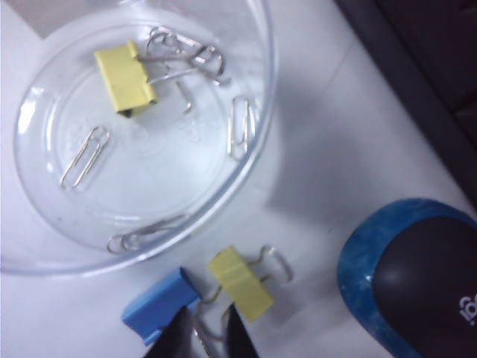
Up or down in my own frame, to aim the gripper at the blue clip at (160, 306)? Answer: You'd move down.
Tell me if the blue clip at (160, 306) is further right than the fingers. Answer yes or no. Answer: no
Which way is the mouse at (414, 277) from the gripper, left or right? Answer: From what I can see, right.
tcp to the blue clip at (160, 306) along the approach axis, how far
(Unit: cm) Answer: 1.8 cm forward.
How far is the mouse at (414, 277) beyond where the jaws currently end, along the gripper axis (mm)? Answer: That'd be 13 mm.
